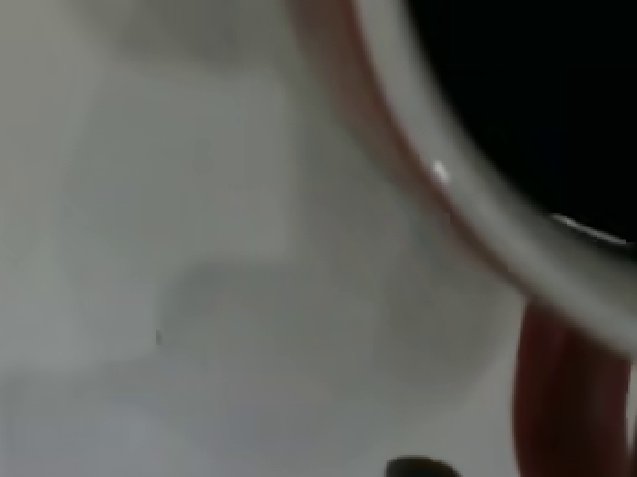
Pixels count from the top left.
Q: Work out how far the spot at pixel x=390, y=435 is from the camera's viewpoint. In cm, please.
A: 20.0 cm
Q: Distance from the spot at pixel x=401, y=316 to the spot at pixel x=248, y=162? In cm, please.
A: 3.7 cm
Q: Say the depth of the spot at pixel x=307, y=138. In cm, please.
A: 18.7 cm
